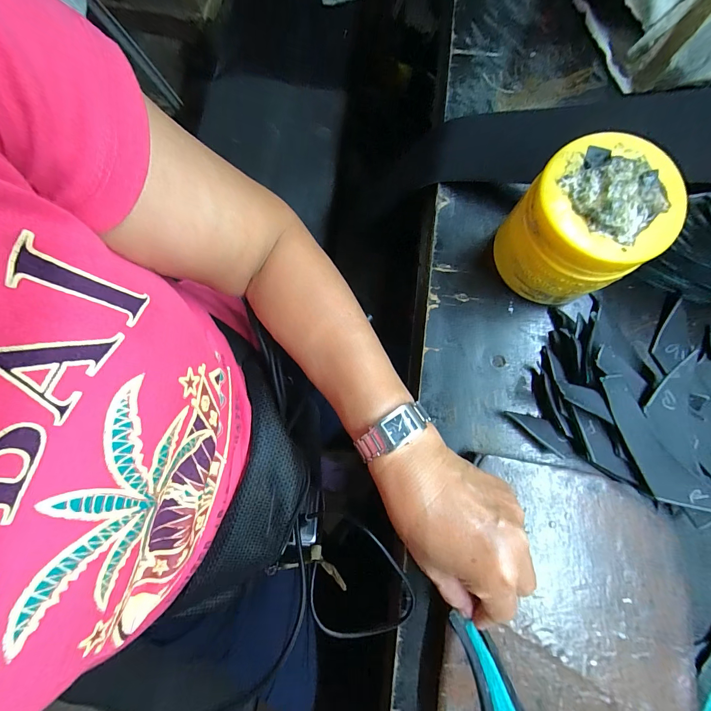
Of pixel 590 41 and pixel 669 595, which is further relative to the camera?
pixel 590 41

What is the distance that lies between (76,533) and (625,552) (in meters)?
0.351

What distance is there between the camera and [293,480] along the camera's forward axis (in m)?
0.294

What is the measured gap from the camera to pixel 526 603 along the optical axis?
0.254 metres

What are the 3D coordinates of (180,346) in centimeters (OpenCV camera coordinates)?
(-10.0, -0.5, 19.5)

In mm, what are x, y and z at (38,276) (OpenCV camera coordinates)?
(-128, -32, 137)

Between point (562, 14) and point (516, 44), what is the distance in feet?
0.173

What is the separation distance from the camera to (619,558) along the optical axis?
0.836 feet

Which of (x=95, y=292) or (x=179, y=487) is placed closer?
(x=95, y=292)

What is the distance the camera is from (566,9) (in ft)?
1.102

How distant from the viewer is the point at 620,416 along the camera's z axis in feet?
0.853

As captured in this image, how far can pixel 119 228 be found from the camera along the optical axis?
174mm

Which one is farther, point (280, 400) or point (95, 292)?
point (280, 400)

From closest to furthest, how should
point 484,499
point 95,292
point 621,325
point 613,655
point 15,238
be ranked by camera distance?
point 15,238, point 95,292, point 484,499, point 613,655, point 621,325

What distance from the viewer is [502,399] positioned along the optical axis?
29.7 centimetres

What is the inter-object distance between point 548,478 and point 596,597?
88mm

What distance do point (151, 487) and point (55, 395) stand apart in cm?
6.9

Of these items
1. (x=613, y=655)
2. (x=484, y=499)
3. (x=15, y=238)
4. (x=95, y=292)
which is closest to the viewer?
(x=15, y=238)

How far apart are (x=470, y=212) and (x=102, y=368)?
0.310 metres

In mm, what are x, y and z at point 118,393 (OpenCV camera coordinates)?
(-114, 18, 164)

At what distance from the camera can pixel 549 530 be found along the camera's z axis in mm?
260

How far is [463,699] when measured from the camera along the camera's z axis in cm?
24.3
